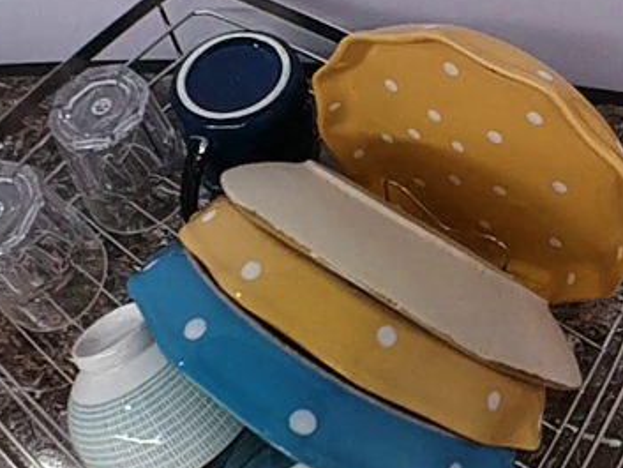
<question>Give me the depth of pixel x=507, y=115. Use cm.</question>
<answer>26.1</answer>
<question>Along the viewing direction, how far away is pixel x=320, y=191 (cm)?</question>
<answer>23.6</answer>
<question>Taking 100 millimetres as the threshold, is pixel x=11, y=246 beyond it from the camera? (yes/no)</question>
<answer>Yes</answer>
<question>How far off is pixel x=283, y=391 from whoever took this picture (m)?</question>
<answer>0.183</answer>
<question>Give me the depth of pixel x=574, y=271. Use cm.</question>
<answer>31.4</answer>
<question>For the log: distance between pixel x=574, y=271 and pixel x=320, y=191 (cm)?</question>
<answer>16.6</answer>
